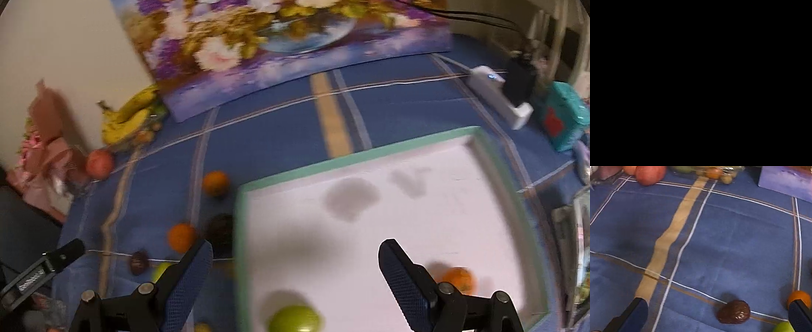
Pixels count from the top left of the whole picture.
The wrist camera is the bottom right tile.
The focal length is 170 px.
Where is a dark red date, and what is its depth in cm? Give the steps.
Position in the image: (734, 312)
Edges: (716, 312), (751, 312)
Size in the image = 751 - 716 = 35 px
Physical size ≈ 4.5 cm
Depth = focal length * physical size / size in the image = 170 * 4.5 / 35 = 21.9 cm
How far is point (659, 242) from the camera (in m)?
0.277
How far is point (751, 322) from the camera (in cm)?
21.9
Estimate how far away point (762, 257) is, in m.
0.275
